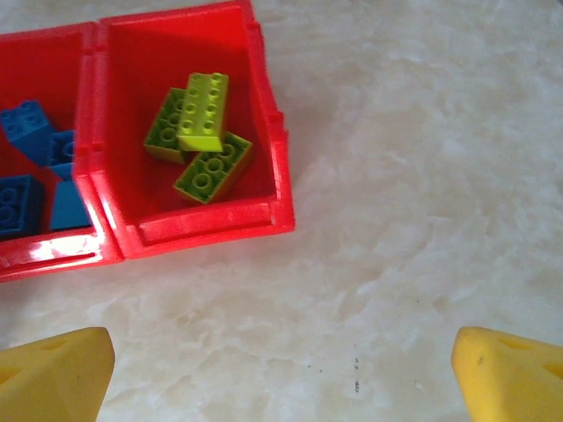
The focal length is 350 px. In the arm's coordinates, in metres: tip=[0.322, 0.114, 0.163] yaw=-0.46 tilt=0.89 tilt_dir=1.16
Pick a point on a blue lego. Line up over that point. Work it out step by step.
Blue lego: at (28, 129)
Going straight down, the gripper lands at: (295, 364)
Error right in the picture ≈ -0.204 m
Error up in the picture ≈ 0.168 m
Picture right, in the arm's axes = (cos(yaw), sin(yaw)) = (cos(-0.46), sin(-0.46)) = (0.896, -0.444)
Picture up, in the arm's axes = (-sin(yaw), cos(yaw)) = (0.444, 0.896)
Move = error right × picture right + error up × picture up = -0.204 × (0.896, -0.444) + 0.168 × (0.444, 0.896) = (-0.108, 0.241) m
Target = tip + move = (0.322, 0.114) + (-0.108, 0.241) = (0.214, 0.355) m
Distance to move = √((-0.108)² + 0.241²) = 0.264 m
Lined up to begin with (within 0.02 m)? 0.264 ≥ 0.02, so no
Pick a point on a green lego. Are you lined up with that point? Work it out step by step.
Green lego: at (200, 127)
Going straight down, the gripper lands at: (295, 364)
Error right in the picture ≈ -0.066 m
Error up in the picture ≈ 0.161 m
Picture right, in the arm's axes = (cos(yaw), sin(yaw)) = (cos(-0.46), sin(-0.46)) = (0.896, -0.444)
Picture up, in the arm's axes = (-sin(yaw), cos(yaw)) = (0.444, 0.896)
Move = error right × picture right + error up × picture up = -0.066 × (0.896, -0.444) + 0.161 × (0.444, 0.896) = (0.012, 0.174) m
Target = tip + move = (0.322, 0.114) + (0.012, 0.174) = (0.334, 0.288) m
Distance to move = √(0.012² + 0.174²) = 0.174 m
Lined up (within 0.02 m)? 0.174 ≥ 0.02, so no
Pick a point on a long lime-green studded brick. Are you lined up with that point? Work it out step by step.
Long lime-green studded brick: at (161, 142)
Going straight down, the gripper lands at: (295, 364)
Error right in the picture ≈ -0.108 m
Error up in the picture ≈ 0.172 m
Picture right, in the arm's axes = (cos(yaw), sin(yaw)) = (cos(-0.46), sin(-0.46)) = (0.896, -0.444)
Picture up, in the arm's axes = (-sin(yaw), cos(yaw)) = (0.444, 0.896)
Move = error right × picture right + error up × picture up = -0.108 × (0.896, -0.444) + 0.172 × (0.444, 0.896) = (-0.020, 0.202) m
Target = tip + move = (0.322, 0.114) + (-0.020, 0.202) = (0.302, 0.316) m
Distance to move = √((-0.020)² + 0.202²) = 0.203 m
Lined up (within 0.02 m)? 0.203 ≥ 0.02, so no
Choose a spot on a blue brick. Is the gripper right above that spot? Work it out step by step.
Blue brick: at (69, 214)
Going straight down, the gripper lands at: (295, 364)
Error right in the picture ≈ -0.158 m
Error up in the picture ≈ 0.097 m
Picture right, in the arm's axes = (cos(yaw), sin(yaw)) = (cos(-0.46), sin(-0.46)) = (0.896, -0.444)
Picture up, in the arm's axes = (-sin(yaw), cos(yaw)) = (0.444, 0.896)
Move = error right × picture right + error up × picture up = -0.158 × (0.896, -0.444) + 0.097 × (0.444, 0.896) = (-0.099, 0.157) m
Target = tip + move = (0.322, 0.114) + (-0.099, 0.157) = (0.223, 0.271) m
Distance to move = √((-0.099)² + 0.157²) = 0.186 m
Lined up (within 0.02 m)? 0.186 ≥ 0.02, so no
